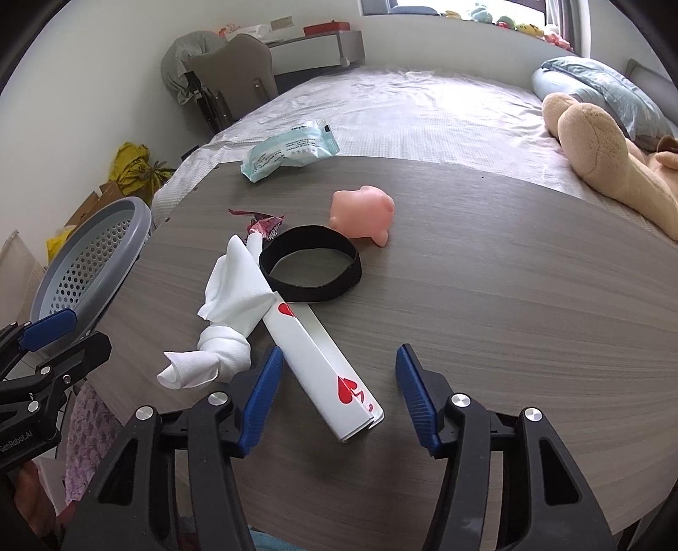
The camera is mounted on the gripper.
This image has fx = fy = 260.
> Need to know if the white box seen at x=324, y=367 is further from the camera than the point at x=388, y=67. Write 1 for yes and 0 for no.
0
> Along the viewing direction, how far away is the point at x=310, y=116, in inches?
24.7 in
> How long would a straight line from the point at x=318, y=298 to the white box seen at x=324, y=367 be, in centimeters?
4.7 cm
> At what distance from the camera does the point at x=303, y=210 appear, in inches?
8.2 in
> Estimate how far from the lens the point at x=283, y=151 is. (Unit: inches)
9.1 in
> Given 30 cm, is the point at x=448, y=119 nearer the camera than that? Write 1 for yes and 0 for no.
0
